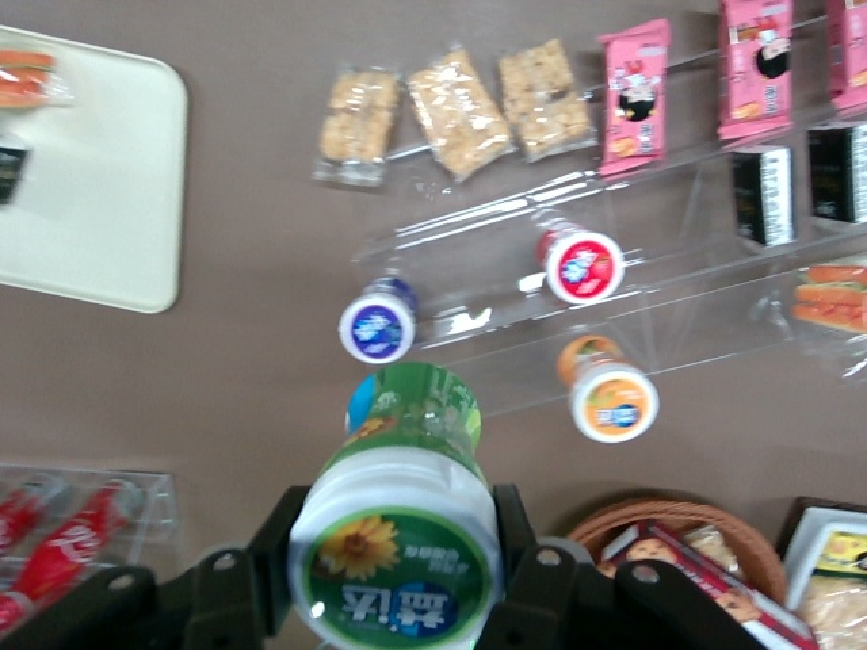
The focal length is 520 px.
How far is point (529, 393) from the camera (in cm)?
60.0
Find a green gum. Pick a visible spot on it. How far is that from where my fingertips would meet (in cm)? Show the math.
Where the fingertips would meet: at (406, 505), depth ≈ 15.5 cm
Green gum: at (401, 520), depth ≈ 12.1 cm
Ahead = object depth − fingertip depth = 12.1 − 15.5 = -3.4 cm
Right of the fingertips ≈ 0.1 cm
Down from the fingertips ≈ -0.8 cm
Straight-line distance = √(ahead² + right² + down²) = √((-3.4)² + 0.1² + (-0.8)²) = 3.5 cm
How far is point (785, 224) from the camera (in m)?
0.402
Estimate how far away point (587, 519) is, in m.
0.648
